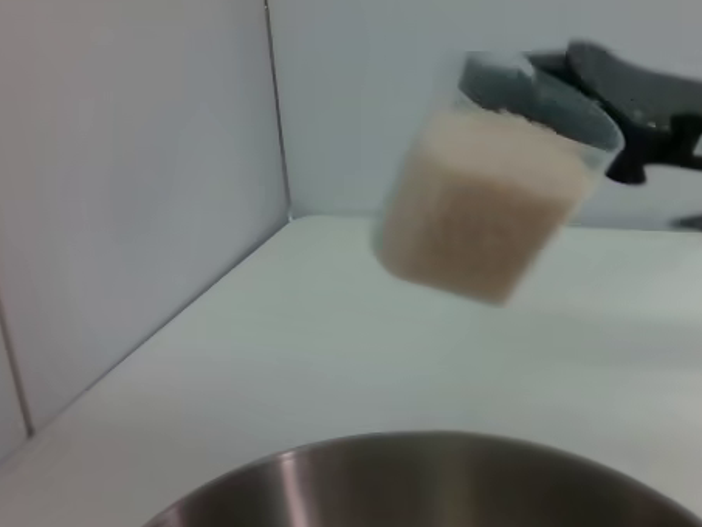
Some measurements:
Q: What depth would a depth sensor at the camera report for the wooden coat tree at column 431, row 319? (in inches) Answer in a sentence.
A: No wooden coat tree in view, so I can't say.
Q: How far from the surface at column 667, row 375 is the surface at column 87, row 172? (in inches) Tell me briefly.
A: About 14.9 inches apart.
Q: Estimate how far from the lens the bowl at column 457, row 521 is. (in inches) Tell me briefly.
A: I'd say 14.7 inches.
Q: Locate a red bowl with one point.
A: This photo doesn't show any red bowl.
